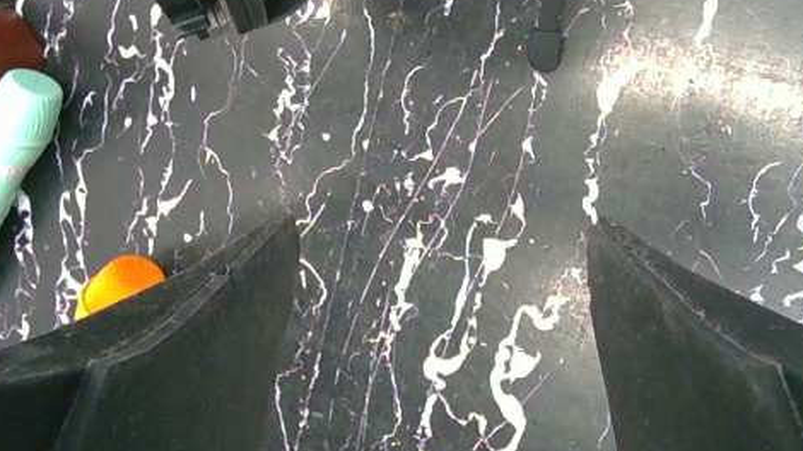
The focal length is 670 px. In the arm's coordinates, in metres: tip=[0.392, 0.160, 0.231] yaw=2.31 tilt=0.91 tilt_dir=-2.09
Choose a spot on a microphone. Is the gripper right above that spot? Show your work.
Microphone: at (19, 117)
Going straight down, the gripper lands at: (591, 179)
Offset right in the image ~ -0.368 m
Offset up in the image ~ 0.033 m
Image right, in the arm's axes = (cos(yaw), sin(yaw)) = (cos(2.31), sin(2.31)) = (-0.674, 0.739)
Image up, in the arm's axes = (-sin(yaw), cos(yaw)) = (-0.739, -0.674)
Move = offset right * image right + offset up * image up = -0.368 * (-0.674, 0.739) + 0.033 * (-0.739, -0.674) = (0.224, -0.294) m
Goal = tip + move = (0.392, 0.160) + (0.224, -0.294) = (0.616, -0.134) m
Length of the move = sqrt(0.224**2 + (-0.294)**2) = 0.370 m
Lined up (within 0.02 m)? 0.370 >= 0.02, so no
